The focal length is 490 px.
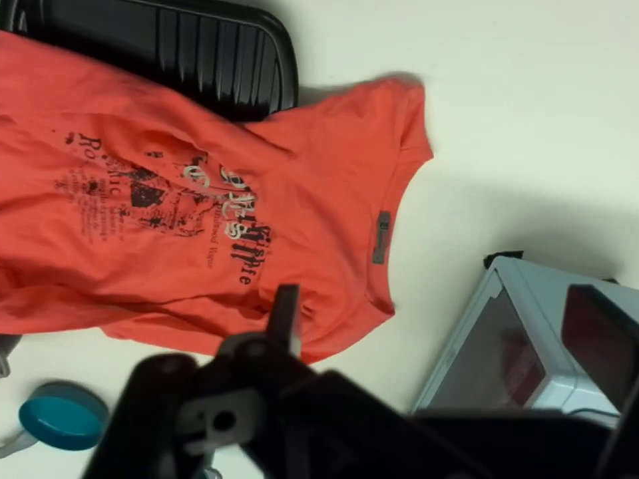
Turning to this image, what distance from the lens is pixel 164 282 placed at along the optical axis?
1.868ft

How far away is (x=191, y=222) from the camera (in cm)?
53.1

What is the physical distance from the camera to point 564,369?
377 mm

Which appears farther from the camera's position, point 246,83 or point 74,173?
point 74,173

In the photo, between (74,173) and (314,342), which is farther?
(314,342)

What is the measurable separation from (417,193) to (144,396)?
44.5 cm

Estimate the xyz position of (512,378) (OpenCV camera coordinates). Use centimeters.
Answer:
(17.9, 12.9, 44.7)

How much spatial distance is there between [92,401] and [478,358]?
51.8 cm

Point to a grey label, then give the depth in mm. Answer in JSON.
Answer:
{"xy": [380, 237], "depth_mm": 534}

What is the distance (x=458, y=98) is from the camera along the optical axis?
1.511 ft

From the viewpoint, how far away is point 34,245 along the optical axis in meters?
0.557

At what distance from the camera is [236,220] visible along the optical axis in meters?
0.536

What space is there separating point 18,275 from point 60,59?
10.82 inches

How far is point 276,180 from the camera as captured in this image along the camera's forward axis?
0.480 m

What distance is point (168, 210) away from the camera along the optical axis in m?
0.527

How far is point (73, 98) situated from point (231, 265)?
229 millimetres

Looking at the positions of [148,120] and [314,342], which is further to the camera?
[314,342]

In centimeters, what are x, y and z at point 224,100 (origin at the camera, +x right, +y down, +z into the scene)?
(-8.9, -13.1, 46.2)
